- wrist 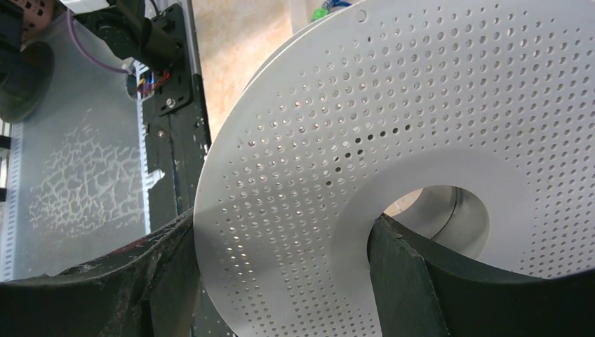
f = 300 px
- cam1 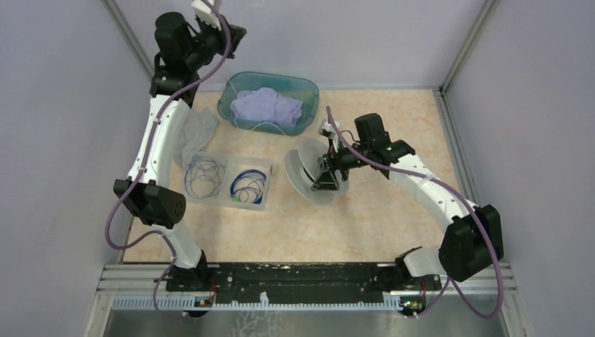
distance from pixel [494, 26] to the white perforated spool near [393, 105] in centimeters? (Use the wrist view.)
3.8 centimetres
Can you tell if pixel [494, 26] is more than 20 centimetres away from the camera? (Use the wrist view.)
no
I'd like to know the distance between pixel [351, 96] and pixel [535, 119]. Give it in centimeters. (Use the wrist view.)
6.8 centimetres
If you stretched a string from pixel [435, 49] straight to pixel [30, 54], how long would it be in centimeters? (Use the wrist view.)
93.2 centimetres
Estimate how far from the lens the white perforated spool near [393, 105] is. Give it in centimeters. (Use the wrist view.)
10.3 centimetres
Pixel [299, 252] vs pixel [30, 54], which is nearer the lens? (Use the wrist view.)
pixel [299, 252]
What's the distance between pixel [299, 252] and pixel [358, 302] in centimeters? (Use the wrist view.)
3.8 centimetres
